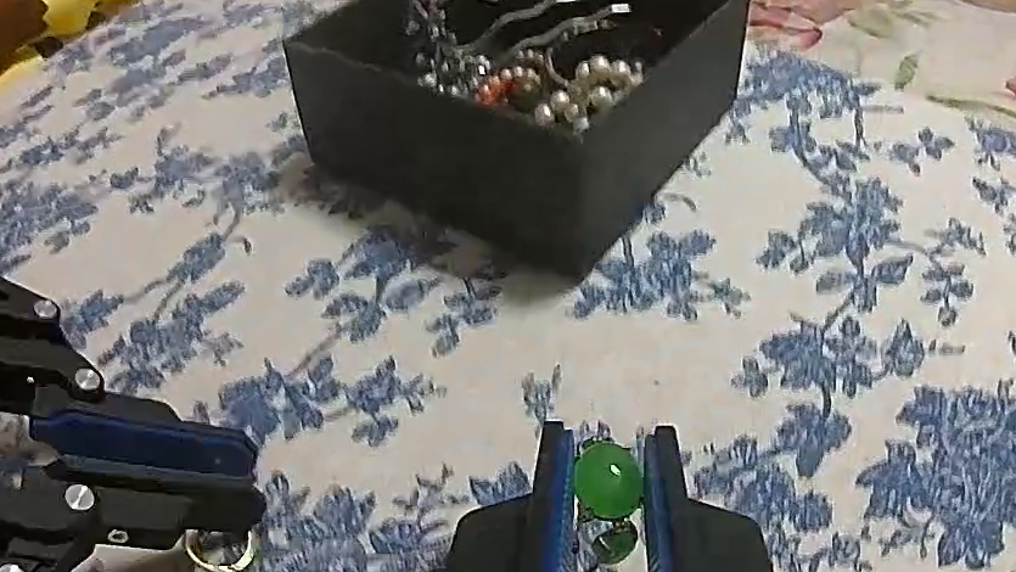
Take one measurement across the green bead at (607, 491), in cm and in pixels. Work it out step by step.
Real size ≈ 1.3 cm
Edges: (607, 441), (607, 520)
Size in pixels = 520 - 441 = 79 px
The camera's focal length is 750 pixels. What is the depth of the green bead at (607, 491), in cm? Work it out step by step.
Distance = focal length · real size / size in pixels = 750 · 1.3 / 79 = 12.3 cm
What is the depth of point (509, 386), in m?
0.211
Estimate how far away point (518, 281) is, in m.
0.240
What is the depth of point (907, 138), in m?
0.302
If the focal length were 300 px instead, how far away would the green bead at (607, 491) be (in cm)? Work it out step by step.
Distance = focal length · real size / size in pixels = 300 · 1.3 / 79 = 4.9 cm
